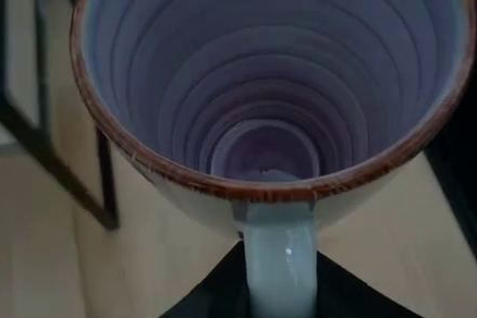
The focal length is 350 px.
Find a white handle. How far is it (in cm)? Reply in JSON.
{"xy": [279, 227], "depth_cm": 7.3}
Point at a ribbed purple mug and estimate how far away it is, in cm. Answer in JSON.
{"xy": [265, 101], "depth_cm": 13.0}
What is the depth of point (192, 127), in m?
0.12
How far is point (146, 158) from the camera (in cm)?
5.9
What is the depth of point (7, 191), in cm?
28.3
